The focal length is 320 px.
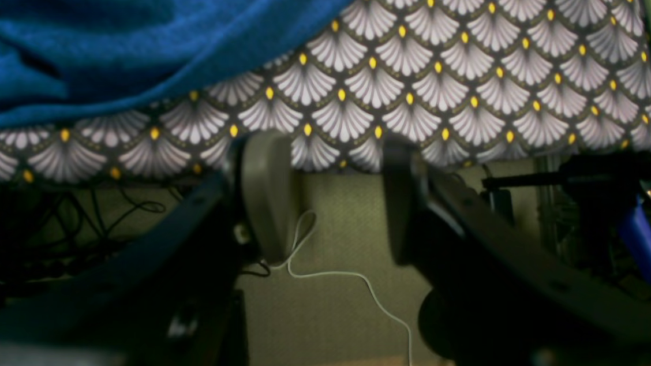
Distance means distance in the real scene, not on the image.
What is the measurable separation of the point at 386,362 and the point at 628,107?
928 millimetres

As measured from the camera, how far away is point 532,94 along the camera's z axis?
0.599ft

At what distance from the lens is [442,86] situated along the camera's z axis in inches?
6.99

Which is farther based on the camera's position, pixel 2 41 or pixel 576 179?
pixel 576 179

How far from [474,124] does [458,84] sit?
2.5cm

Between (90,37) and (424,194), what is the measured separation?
0.164 meters

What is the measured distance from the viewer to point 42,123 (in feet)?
0.501

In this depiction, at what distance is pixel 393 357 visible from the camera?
92.5 cm

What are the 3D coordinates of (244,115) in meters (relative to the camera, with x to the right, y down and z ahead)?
(-0.042, -0.035, 0.165)

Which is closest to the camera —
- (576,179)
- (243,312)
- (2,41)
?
(2,41)

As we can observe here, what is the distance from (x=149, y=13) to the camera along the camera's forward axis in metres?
0.159

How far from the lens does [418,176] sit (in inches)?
3.34

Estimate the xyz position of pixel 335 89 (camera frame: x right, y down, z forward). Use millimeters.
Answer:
(6, -51, 171)

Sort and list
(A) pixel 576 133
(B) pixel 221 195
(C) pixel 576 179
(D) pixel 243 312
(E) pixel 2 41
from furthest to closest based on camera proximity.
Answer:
(D) pixel 243 312 > (C) pixel 576 179 > (A) pixel 576 133 > (E) pixel 2 41 > (B) pixel 221 195

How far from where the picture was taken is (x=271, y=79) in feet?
0.551

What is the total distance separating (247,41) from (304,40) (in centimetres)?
3.0

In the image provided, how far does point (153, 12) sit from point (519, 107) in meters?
0.206

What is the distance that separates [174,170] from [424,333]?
97.2 cm

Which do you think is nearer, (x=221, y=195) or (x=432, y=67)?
(x=221, y=195)

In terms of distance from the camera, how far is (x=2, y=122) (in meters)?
0.150

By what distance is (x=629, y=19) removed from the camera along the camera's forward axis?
18.8 centimetres

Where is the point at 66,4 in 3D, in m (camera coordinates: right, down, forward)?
(-0.119, -0.082, 0.145)

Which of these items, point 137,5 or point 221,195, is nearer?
point 221,195
